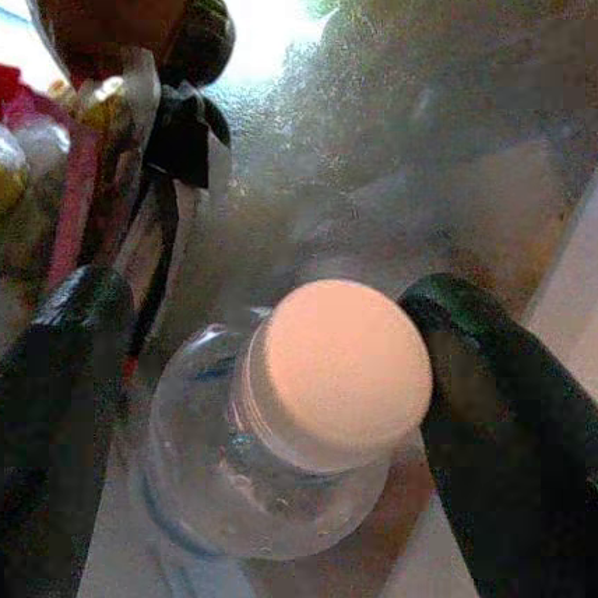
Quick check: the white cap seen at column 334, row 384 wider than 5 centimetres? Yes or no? no
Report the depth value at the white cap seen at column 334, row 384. Close to 8.1 centimetres.
